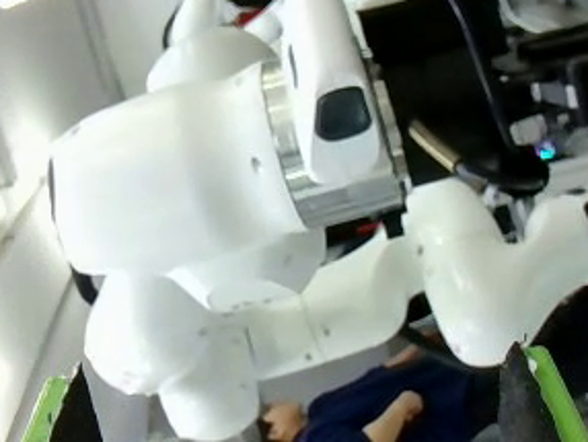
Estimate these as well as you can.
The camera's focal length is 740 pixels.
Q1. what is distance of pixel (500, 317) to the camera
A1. 0.775 m.

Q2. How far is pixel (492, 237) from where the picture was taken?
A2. 0.838 m.

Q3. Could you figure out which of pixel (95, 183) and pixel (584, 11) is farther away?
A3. Pixel (584, 11).

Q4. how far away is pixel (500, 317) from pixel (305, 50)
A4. 0.553 m.

